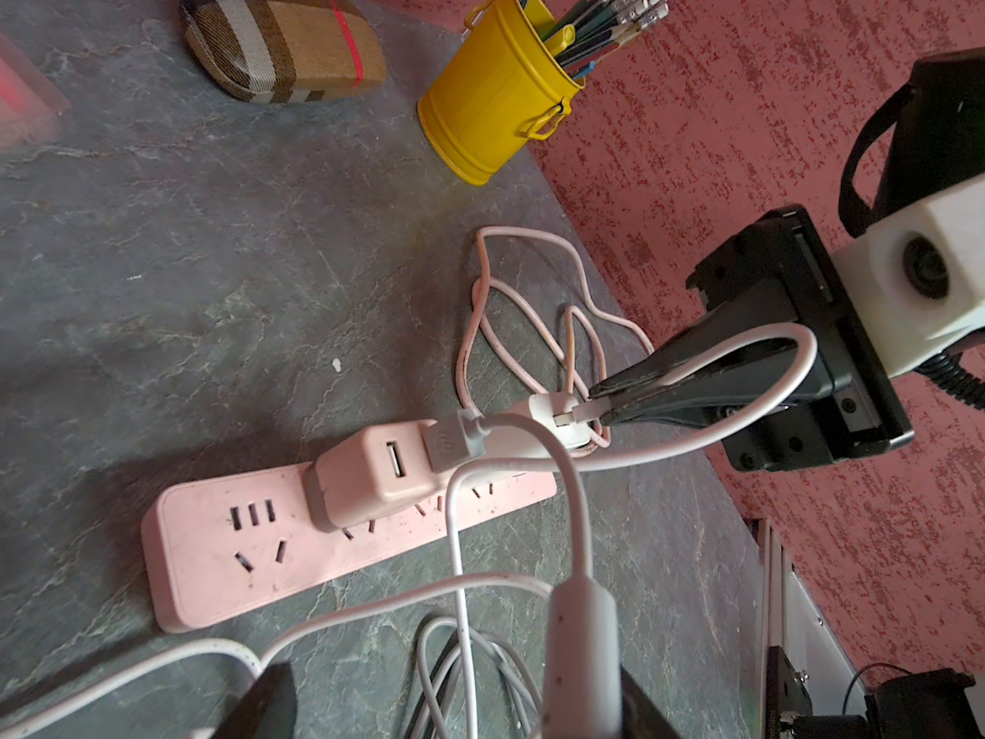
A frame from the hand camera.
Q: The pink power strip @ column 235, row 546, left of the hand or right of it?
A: Left
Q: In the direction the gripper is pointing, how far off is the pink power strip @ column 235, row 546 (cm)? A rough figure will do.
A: Approximately 7 cm
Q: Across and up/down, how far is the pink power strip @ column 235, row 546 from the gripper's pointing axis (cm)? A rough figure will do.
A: 7 cm to the left / 3 cm down
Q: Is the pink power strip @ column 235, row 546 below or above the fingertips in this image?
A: Above
